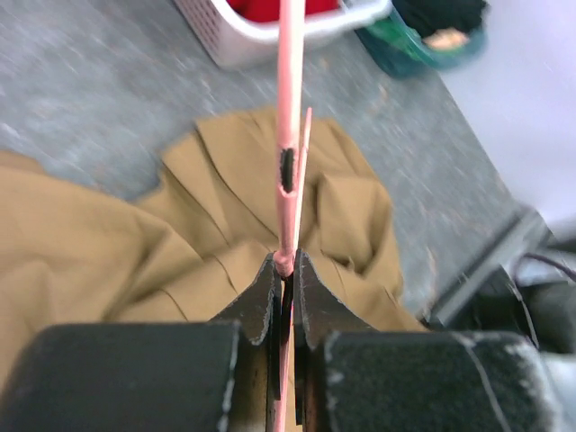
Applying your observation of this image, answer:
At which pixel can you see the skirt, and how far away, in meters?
(109, 244), 0.271 meters

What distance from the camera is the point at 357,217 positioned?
0.396 m

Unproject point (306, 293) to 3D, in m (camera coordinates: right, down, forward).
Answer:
(0.004, 0.021, 0.097)

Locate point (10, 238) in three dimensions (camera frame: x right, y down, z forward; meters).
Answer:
(-0.195, 0.014, 0.241)

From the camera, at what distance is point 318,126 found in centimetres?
47.1

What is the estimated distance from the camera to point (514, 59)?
0.609 meters

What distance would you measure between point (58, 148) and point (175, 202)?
4.38 inches

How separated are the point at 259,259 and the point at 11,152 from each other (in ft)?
0.746

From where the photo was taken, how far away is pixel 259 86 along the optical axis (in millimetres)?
445

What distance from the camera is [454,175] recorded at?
587 millimetres

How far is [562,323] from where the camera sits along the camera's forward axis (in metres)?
0.375

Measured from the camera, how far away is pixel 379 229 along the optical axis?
406mm

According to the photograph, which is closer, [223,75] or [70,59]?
[70,59]

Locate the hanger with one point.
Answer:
(290, 90)

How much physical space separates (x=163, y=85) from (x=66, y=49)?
0.093m

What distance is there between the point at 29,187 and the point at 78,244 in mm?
52

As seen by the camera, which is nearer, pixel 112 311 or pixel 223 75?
pixel 112 311

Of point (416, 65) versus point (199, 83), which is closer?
point (199, 83)

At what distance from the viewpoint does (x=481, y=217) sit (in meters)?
0.587
